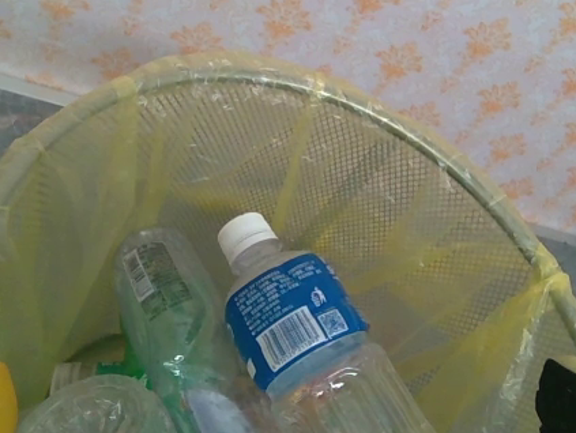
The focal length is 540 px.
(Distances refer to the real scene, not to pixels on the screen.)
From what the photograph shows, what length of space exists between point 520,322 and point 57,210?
220 millimetres

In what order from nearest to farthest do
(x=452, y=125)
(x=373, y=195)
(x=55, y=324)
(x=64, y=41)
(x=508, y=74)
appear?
(x=55, y=324)
(x=373, y=195)
(x=64, y=41)
(x=508, y=74)
(x=452, y=125)

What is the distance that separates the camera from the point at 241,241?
0.974ft

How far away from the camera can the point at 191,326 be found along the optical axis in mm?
286

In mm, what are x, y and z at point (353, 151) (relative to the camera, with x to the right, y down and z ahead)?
(36, -36, 297)

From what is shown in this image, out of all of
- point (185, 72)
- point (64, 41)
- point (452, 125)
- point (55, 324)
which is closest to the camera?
point (185, 72)

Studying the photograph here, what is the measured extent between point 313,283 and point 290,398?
5.4 centimetres

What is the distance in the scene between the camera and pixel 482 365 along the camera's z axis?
0.286m

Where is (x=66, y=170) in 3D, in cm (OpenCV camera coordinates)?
(-8.4, -1.7, 19.7)

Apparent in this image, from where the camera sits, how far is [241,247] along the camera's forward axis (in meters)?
0.296

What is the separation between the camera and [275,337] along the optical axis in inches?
10.08

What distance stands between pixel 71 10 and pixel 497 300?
18.57 inches

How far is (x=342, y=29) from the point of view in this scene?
1.825ft

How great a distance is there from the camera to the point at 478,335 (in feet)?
0.949

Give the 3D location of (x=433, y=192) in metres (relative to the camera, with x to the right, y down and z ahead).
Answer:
(0.079, -0.013, 0.295)

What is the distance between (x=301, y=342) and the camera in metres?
0.252

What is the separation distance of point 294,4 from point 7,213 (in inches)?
17.05

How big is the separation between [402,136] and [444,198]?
4.0cm

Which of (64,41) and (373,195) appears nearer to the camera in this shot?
(373,195)

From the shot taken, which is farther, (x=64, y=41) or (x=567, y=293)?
(x=64, y=41)

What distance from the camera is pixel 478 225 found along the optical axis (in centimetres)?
28.6

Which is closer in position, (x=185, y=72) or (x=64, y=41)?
(x=185, y=72)

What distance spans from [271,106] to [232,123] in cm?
2.2
